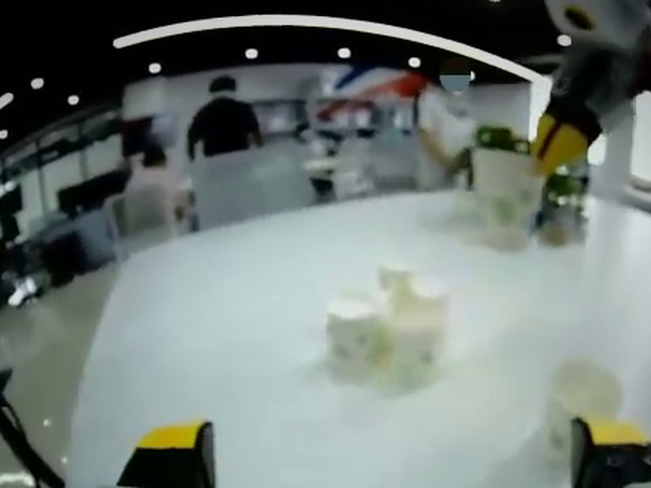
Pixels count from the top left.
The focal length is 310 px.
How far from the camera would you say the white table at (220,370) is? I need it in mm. About 375 mm from the camera.
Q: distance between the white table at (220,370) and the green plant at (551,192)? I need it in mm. It's about 868 mm.
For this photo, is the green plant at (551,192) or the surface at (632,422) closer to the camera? The surface at (632,422) is nearer.
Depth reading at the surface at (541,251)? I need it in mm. About 659 mm from the camera.
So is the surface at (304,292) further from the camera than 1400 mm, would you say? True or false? false
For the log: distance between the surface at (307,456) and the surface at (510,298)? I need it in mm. Looks like 419 mm.
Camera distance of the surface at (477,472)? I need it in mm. About 196 mm from the camera.
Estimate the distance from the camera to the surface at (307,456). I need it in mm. Estimated at 245 mm.
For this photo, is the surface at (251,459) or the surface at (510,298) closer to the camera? It looks like the surface at (251,459) is nearer.
